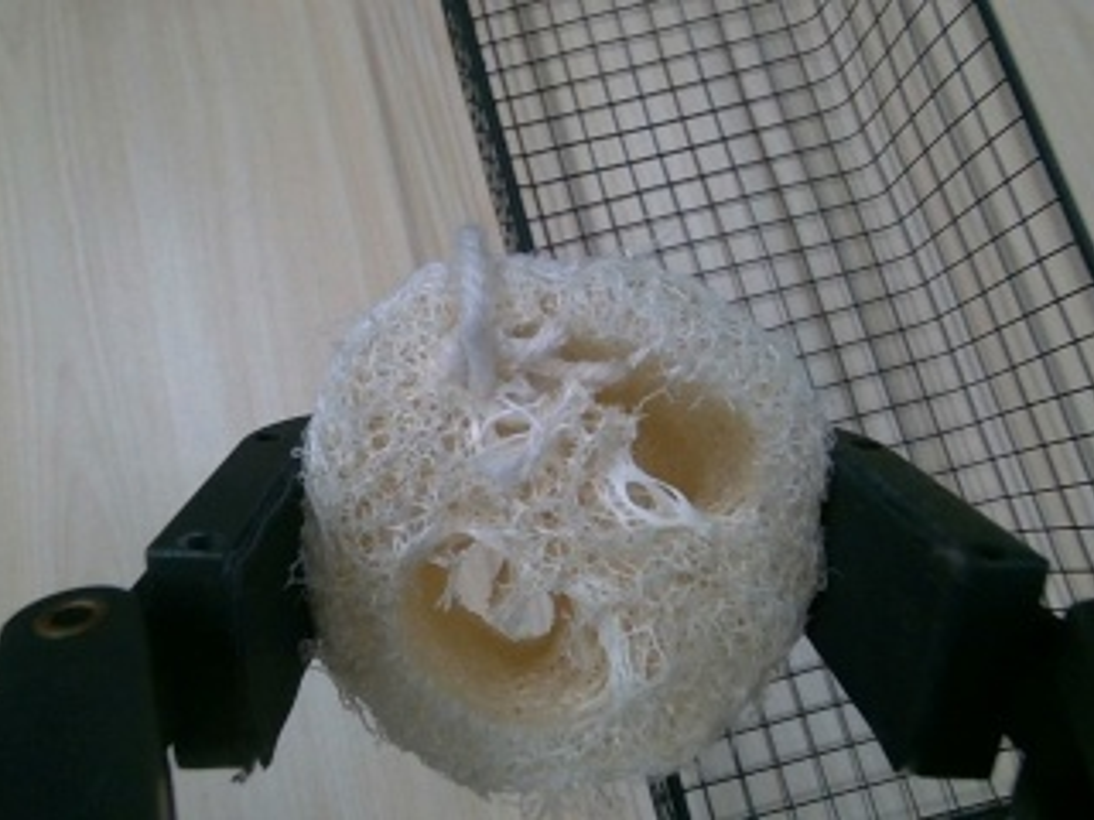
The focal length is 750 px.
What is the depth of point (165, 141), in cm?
29.7
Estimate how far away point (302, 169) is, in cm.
29.3
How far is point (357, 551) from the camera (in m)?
0.078
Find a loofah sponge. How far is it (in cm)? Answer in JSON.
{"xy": [569, 432], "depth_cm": 7.7}
